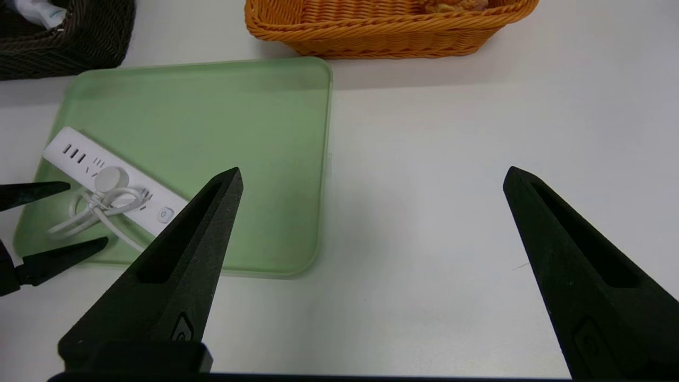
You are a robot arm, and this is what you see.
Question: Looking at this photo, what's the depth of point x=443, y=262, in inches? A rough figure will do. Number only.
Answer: 13

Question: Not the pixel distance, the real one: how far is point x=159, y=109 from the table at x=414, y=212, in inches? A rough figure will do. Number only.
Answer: 14

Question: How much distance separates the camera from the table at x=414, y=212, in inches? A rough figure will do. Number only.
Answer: 14

